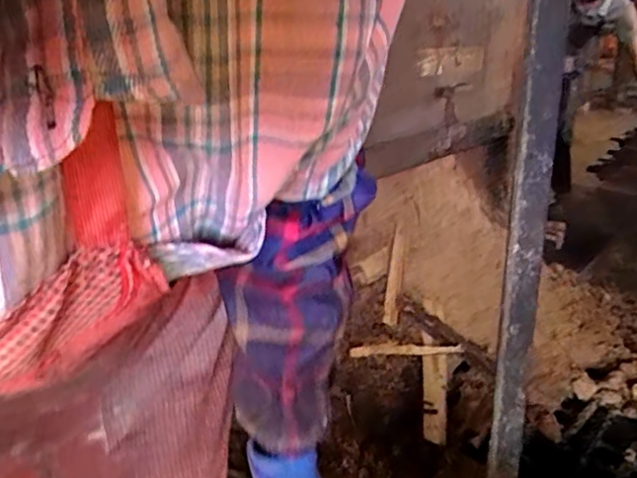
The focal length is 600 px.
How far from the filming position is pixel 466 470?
141.4 cm

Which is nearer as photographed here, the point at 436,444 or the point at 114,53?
the point at 114,53

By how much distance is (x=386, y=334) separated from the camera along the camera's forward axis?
1.63 m

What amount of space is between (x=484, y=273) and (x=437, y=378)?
18.45 inches

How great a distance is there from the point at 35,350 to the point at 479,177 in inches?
84.65

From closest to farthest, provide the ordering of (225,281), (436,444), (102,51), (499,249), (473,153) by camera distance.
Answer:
(102,51)
(225,281)
(436,444)
(499,249)
(473,153)

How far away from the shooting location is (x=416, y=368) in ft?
5.24

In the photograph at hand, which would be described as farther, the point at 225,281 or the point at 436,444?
the point at 436,444

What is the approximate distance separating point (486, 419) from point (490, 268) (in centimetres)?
53.7

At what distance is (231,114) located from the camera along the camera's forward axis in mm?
251

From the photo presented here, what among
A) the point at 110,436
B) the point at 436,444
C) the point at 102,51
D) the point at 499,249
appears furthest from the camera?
the point at 499,249

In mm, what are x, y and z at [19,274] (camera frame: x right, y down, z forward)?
(-113, 13, 234)

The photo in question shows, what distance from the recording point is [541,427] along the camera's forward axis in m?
1.59

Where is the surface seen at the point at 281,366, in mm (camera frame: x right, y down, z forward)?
(-29, 102, 484)

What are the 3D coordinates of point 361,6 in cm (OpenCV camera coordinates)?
(1.8, -9.3, 24.1)

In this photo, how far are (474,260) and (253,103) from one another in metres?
1.76

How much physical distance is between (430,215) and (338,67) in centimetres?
176.7

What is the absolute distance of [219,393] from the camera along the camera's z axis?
1.965 ft

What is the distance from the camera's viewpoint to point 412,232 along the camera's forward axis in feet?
6.32

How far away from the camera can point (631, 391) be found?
5.627 feet

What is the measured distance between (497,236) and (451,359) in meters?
0.59

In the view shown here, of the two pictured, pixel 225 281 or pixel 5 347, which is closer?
pixel 5 347

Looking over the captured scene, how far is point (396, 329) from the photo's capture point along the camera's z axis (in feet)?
5.48
